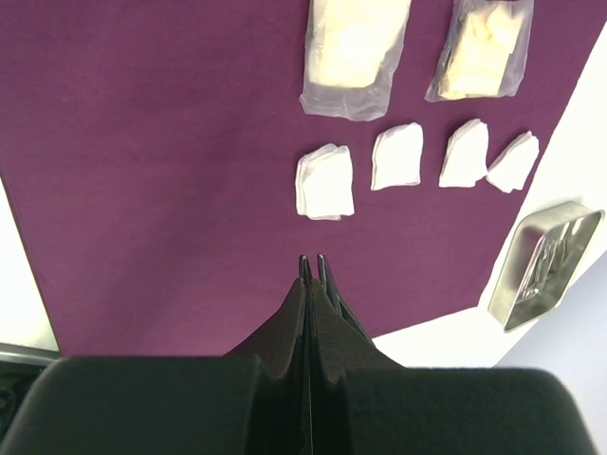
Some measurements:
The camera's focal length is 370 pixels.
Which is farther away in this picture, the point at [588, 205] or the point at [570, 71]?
The point at [588, 205] is the farther one.
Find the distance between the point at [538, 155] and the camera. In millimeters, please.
Its depth is about 509 millimetres.
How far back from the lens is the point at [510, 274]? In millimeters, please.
The depth is 625 millimetres.
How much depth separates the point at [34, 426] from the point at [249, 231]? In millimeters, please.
It's 346 millimetres deeper.
